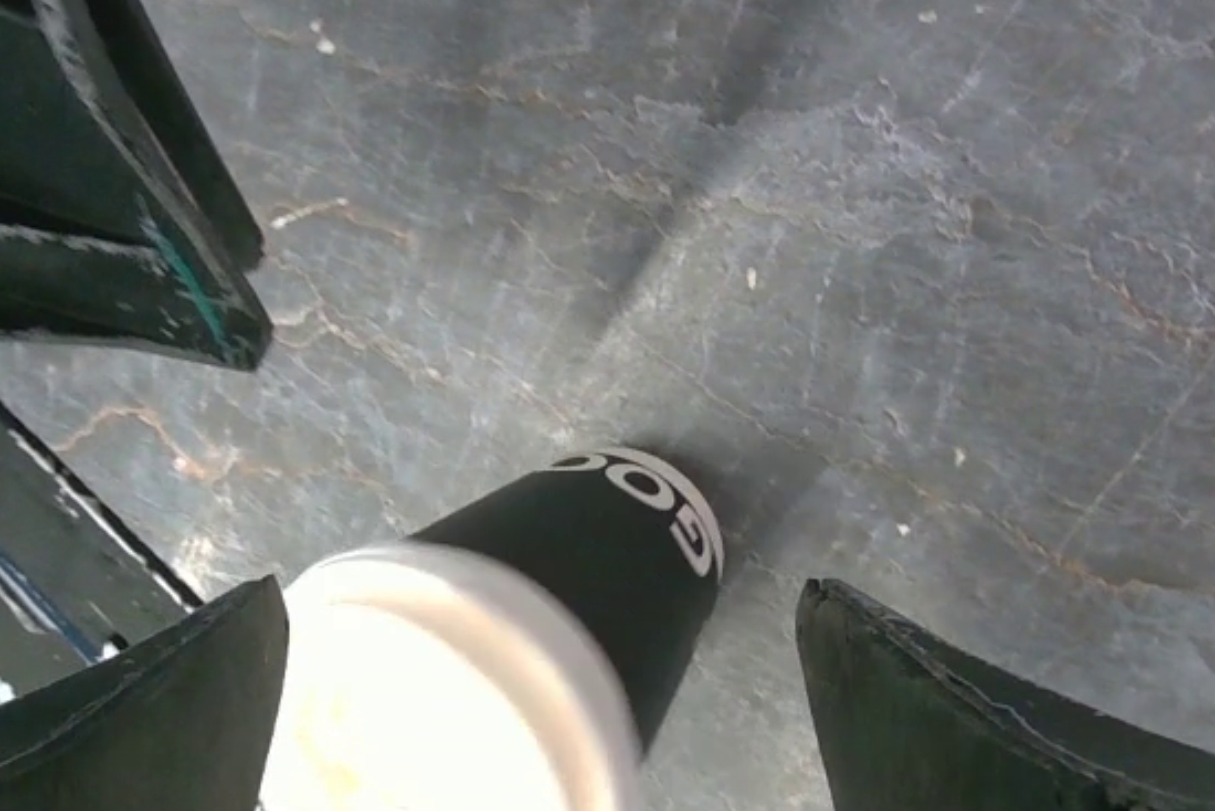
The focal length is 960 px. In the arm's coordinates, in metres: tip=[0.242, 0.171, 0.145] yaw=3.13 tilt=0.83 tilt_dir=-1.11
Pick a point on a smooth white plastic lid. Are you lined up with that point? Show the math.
Smooth white plastic lid: pixel (453, 752)
Spot straight below the gripper: (759, 475)
Gap right in the picture ≈ -0.028 m
Gap up in the picture ≈ -0.039 m
Picture right, in the arm's axes = (cos(yaw), sin(yaw)) = (cos(3.13), sin(3.13)) = (-1.000, 0.012)
Picture up, in the arm's axes = (-sin(yaw), cos(yaw)) = (-0.012, -1.000)
Move = gap right * picture right + gap up * picture up = -0.028 * (-1.000, 0.012) + (-0.039) * (-0.012, -1.000) = (0.028, 0.039) m
Goal = tip + move = (0.242, 0.171) + (0.028, 0.039) = (0.270, 0.210) m
Distance to move = sqrt(0.028^2 + 0.039^2) = 0.048 m
Lined up (within 0.02 m)? 0.048 >= 0.02, so no
